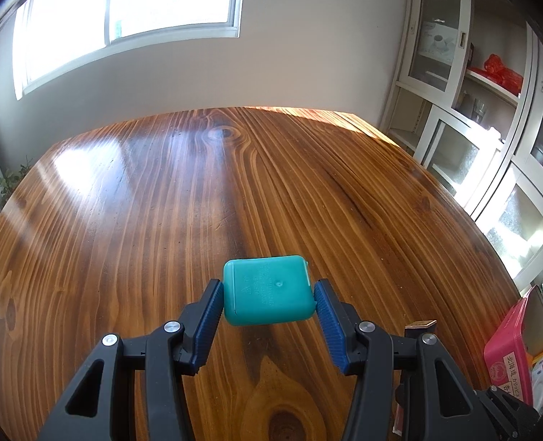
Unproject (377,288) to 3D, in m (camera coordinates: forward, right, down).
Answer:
(0.193, 0.105, 0.066)

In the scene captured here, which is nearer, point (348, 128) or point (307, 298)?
point (307, 298)

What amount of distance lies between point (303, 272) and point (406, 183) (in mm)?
343

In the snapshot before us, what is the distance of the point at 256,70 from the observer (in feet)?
2.949

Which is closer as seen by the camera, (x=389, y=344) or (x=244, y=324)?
(x=389, y=344)

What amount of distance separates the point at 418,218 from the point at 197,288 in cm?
31.2

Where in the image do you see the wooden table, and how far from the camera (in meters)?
(162,202), 0.247 meters

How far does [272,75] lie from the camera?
0.937 metres

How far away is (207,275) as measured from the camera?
187 millimetres

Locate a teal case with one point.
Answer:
[268,291]

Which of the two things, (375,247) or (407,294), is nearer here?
(407,294)

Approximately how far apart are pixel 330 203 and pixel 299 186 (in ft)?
0.161

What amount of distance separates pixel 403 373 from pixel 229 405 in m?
0.118

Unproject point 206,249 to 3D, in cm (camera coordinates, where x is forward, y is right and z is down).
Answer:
(20.6, -6.3, 2.8)

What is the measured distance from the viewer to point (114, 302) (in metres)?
0.150

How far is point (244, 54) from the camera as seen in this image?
2.716ft

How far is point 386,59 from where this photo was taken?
0.941m

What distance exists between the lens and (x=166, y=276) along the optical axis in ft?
0.586

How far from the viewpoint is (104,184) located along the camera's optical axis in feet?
0.860
